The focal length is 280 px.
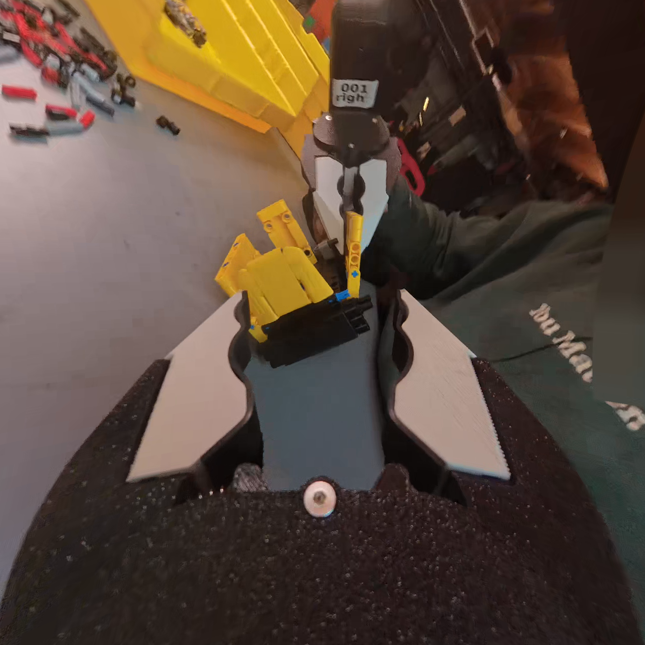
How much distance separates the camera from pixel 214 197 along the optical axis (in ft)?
0.843

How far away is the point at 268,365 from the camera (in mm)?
212

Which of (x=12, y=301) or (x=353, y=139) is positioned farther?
(x=353, y=139)

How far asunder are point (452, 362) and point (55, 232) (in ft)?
0.650

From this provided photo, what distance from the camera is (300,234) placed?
8.61 inches

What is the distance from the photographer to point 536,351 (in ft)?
0.829

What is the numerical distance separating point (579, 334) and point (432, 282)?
234 mm

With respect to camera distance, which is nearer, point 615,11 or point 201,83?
point 201,83

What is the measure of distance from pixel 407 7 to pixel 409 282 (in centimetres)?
598.0

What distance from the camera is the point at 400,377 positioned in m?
0.095

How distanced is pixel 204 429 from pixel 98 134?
0.236 m

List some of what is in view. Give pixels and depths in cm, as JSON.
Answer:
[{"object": "table", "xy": [100, 239], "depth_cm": 16.4}]

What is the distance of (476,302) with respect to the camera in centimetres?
32.8

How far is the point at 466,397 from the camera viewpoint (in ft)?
0.252

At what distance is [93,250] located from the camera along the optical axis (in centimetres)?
15.9

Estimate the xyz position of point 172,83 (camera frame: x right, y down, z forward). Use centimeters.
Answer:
(-14.1, -22.8, 27.0)

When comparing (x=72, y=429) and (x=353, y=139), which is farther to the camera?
(x=353, y=139)

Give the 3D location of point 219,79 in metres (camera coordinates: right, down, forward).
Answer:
(-0.099, -0.236, 0.274)
